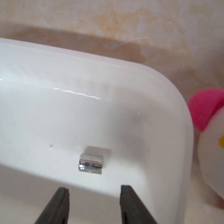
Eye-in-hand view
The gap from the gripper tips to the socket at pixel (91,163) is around 6.2 centimeters.
